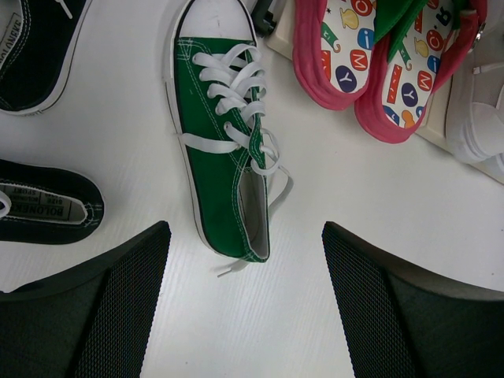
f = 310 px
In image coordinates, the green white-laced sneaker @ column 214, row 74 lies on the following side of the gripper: left.
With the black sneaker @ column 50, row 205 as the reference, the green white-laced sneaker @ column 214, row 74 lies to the right in the picture.
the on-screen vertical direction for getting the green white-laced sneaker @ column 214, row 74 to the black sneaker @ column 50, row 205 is down
